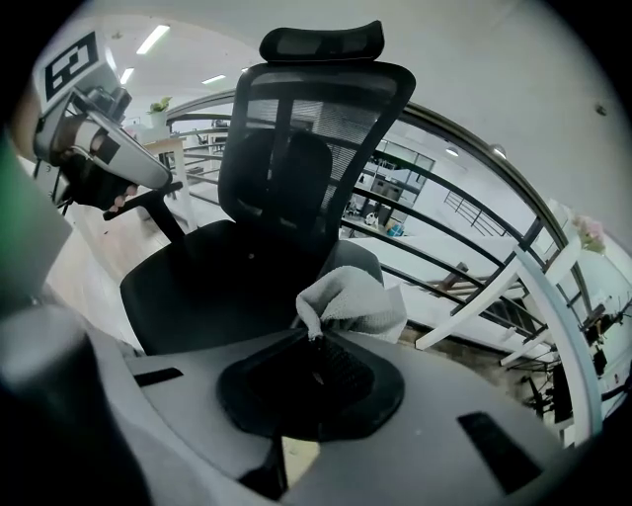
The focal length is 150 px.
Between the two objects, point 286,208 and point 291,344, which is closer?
point 291,344

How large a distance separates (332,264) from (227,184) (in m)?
0.457

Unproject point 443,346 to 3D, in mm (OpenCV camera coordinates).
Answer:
(861, 622, 730)

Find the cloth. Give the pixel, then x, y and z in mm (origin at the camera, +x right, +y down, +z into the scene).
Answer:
[349, 300], at (26, 37, 115)

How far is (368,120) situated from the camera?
9.60 inches

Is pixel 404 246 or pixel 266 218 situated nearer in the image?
pixel 266 218

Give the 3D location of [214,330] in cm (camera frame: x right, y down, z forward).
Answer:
(-20.1, 15.0, 24.2)

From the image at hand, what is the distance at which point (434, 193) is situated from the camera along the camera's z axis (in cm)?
440.4

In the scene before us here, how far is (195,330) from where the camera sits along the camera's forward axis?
0.751ft

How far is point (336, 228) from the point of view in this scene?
0.356 metres

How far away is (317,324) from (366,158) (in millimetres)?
325

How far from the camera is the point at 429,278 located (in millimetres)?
2055

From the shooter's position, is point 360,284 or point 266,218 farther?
point 266,218

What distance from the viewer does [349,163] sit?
29.3 cm

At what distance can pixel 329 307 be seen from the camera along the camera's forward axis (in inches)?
4.58

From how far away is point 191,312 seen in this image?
252mm

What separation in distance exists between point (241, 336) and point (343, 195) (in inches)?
14.27

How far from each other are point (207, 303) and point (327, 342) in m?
0.317
